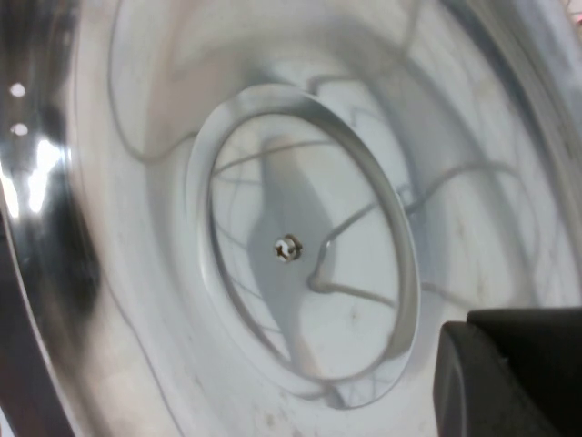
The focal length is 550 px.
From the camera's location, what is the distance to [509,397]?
0.268ft

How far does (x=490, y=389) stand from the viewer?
84mm

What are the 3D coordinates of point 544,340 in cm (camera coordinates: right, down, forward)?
(4.7, 2.1, 10.1)

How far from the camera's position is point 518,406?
0.261 feet

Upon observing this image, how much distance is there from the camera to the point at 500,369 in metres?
0.090

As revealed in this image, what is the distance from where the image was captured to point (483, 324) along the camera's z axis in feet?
0.356

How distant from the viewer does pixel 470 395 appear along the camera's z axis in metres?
0.083

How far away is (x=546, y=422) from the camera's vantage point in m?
0.077

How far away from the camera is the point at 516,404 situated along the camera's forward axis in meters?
0.080

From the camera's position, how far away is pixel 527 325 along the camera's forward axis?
0.352ft

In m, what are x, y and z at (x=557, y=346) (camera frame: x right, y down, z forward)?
(0.048, 0.021, 0.098)
